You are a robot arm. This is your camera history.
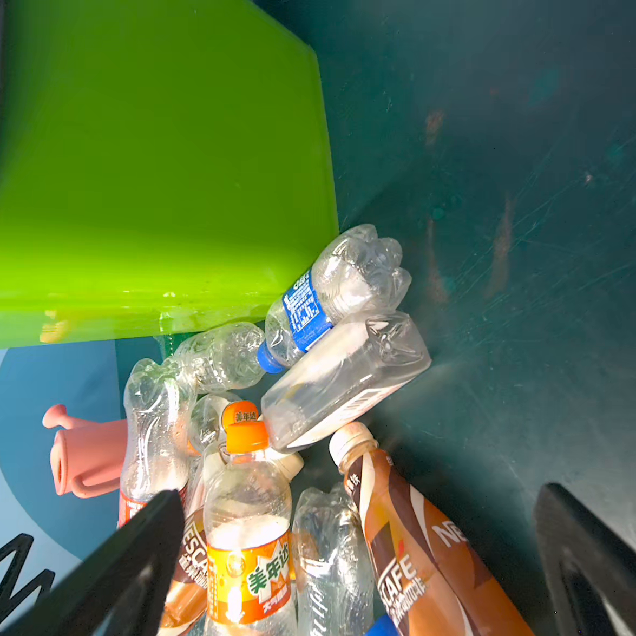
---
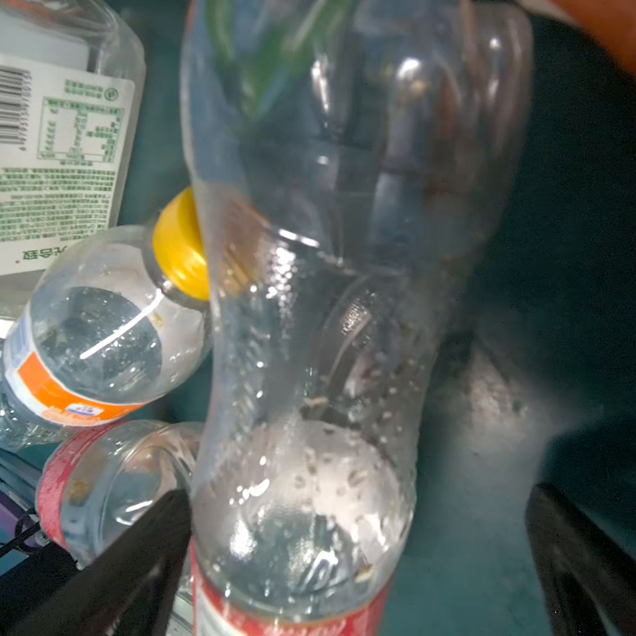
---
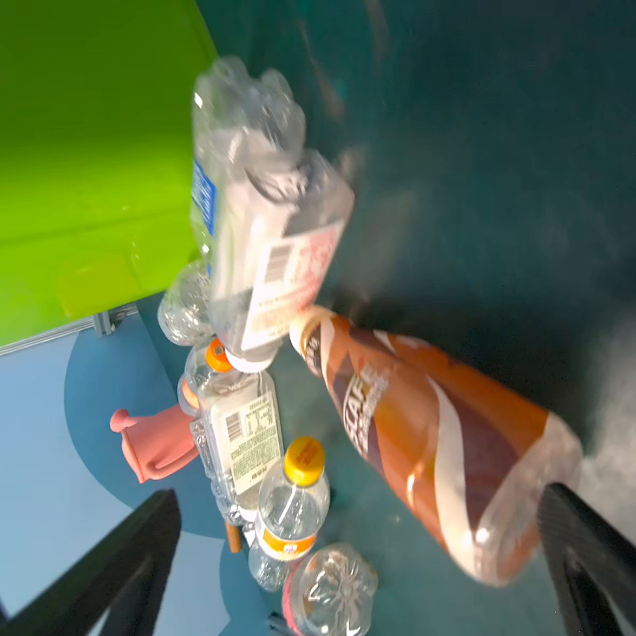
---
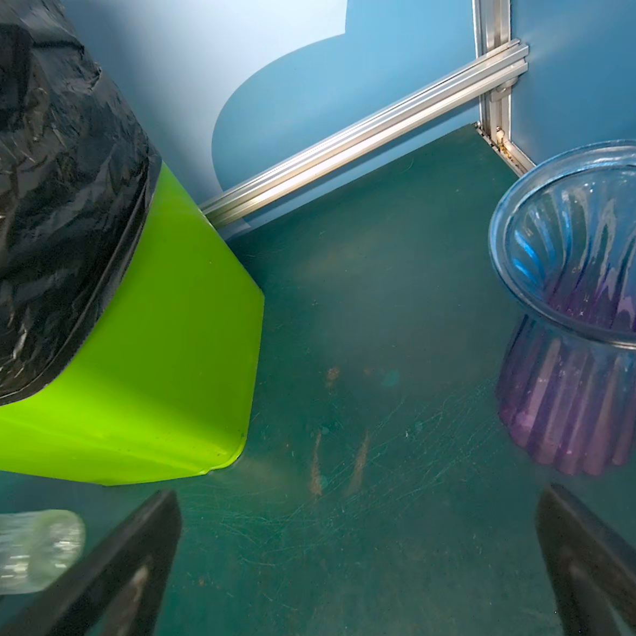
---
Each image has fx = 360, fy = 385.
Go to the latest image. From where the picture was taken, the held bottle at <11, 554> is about 345 millimetres away.
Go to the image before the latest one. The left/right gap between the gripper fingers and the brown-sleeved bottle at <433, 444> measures 31 millimetres right.
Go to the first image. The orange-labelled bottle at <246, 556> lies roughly 192 millimetres from the fingertips.
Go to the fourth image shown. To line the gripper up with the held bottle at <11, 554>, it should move 315 millimetres left and 270 millimetres down.
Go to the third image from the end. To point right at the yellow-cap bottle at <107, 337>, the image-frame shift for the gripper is up.
